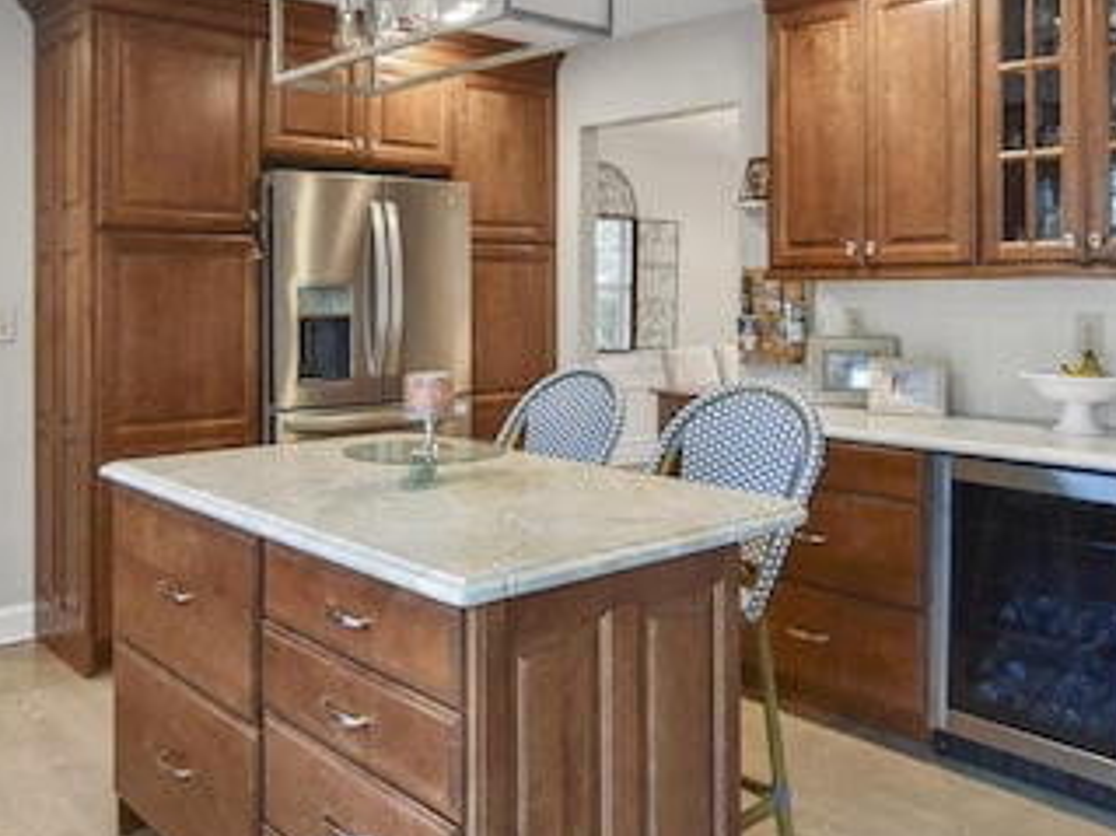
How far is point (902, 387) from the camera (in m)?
3.553
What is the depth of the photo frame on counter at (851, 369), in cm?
375.0
